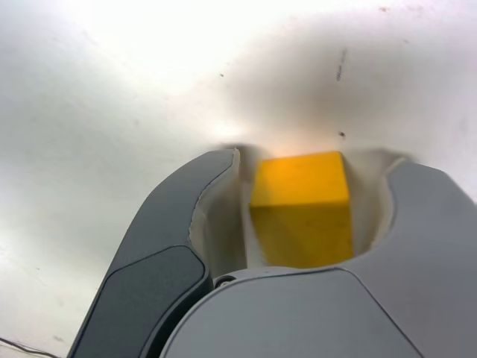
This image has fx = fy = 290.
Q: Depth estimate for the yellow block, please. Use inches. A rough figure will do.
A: 4 inches.
